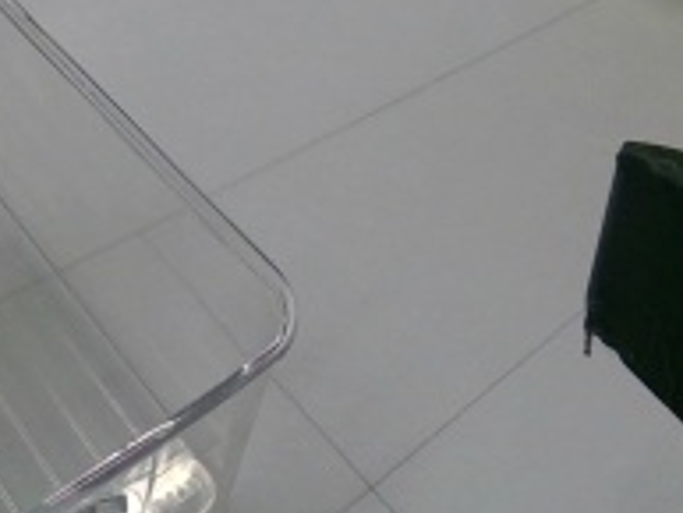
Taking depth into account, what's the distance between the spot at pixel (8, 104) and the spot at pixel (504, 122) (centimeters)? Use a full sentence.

The spot at pixel (8, 104) and the spot at pixel (504, 122) are 16.4 cm apart.

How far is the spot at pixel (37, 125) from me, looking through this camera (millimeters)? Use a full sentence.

From the lens, the spot at pixel (37, 125) is about 221 mm away.

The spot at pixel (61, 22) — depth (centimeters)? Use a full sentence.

Relative to the camera, the spot at pixel (61, 22) sits at a depth of 25.4 cm.

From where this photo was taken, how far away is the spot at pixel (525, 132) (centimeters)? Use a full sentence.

The z-distance from the camera to the spot at pixel (525, 132) is 27.2 cm.

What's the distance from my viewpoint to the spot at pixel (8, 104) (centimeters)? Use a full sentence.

The camera is separated from the spot at pixel (8, 104) by 22.4 cm.

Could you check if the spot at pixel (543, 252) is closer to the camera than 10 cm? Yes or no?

no

